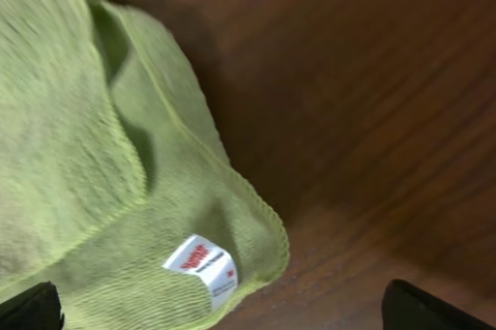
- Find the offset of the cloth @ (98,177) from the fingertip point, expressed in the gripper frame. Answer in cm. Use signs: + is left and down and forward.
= [+6.1, -0.3, +8.7]
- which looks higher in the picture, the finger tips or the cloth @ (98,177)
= the cloth @ (98,177)
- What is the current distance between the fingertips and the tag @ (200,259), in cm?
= 5.2
